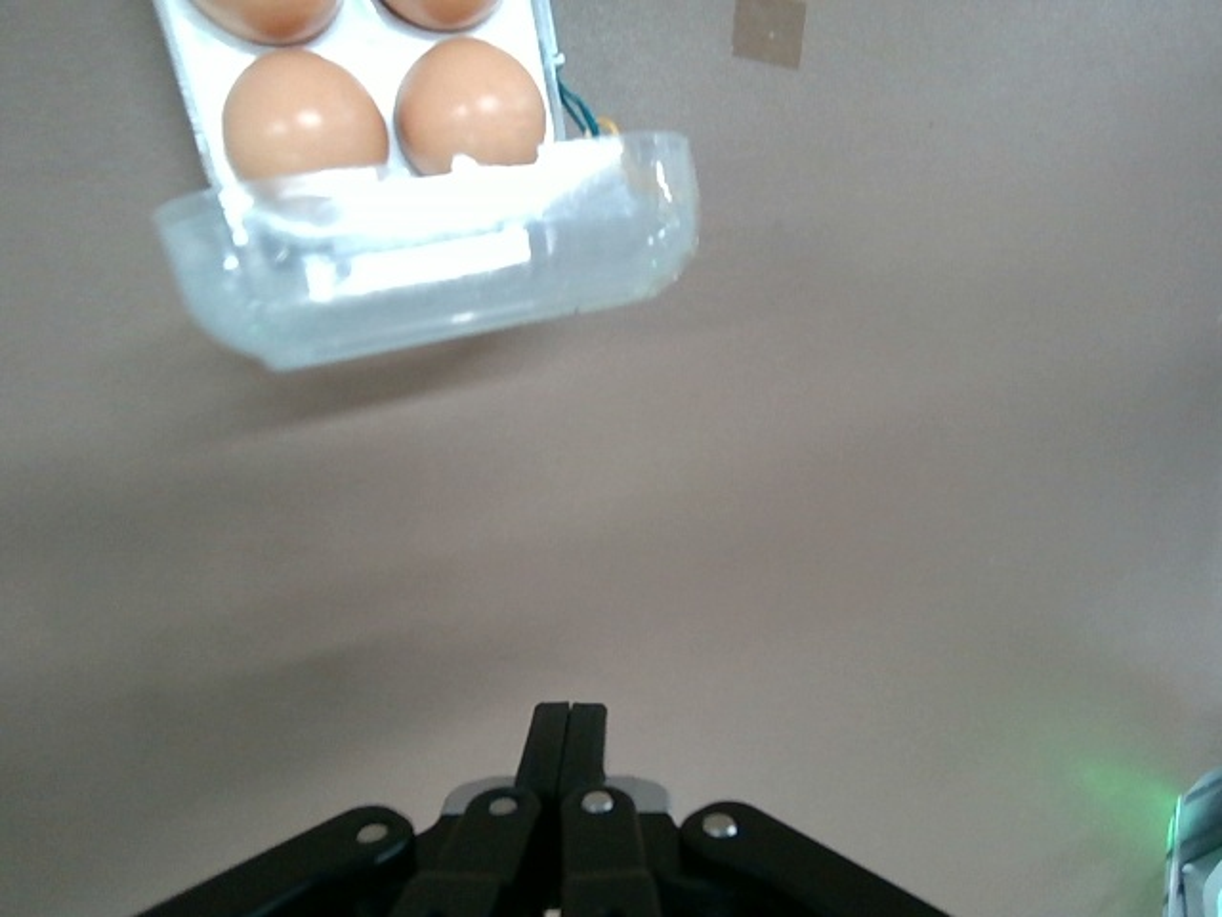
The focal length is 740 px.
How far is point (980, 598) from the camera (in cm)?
38.2
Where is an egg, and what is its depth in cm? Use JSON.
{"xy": [298, 113], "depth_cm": 19.0}
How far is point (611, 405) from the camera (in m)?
0.289
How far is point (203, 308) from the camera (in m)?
0.183
